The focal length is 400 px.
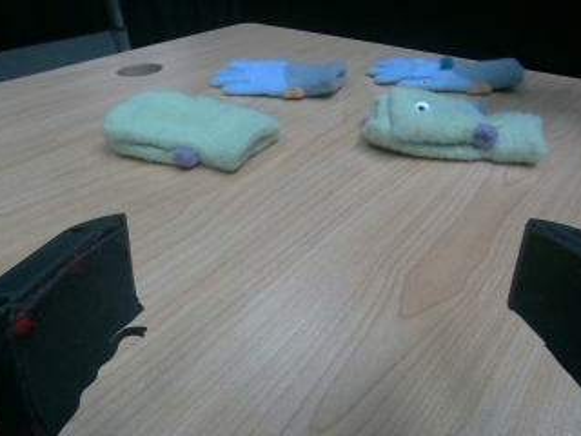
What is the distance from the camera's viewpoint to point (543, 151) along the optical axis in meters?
0.248

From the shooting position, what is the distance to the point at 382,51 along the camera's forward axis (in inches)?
18.82

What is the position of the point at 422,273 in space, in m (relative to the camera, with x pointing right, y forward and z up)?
(0.060, 0.180, -0.025)

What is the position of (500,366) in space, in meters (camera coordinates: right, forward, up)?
(0.075, 0.142, -0.053)

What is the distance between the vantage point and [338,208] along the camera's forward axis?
221 millimetres

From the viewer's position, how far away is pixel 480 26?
49.6 cm

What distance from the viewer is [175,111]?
27.7 centimetres

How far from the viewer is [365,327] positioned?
0.511 feet

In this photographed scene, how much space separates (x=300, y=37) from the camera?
0.542m

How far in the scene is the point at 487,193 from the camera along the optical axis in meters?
0.231

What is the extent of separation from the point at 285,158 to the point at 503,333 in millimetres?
165

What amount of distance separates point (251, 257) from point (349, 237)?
0.166 ft

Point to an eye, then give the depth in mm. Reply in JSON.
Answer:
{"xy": [422, 108], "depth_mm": 275}

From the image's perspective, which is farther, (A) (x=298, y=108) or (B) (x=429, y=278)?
(A) (x=298, y=108)

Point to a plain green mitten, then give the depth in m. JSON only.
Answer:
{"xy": [193, 128], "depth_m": 0.264}

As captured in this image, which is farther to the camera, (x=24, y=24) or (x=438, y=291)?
(x=24, y=24)

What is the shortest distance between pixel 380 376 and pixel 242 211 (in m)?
0.115

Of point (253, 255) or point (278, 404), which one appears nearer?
point (278, 404)

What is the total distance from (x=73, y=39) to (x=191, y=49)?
1.382m
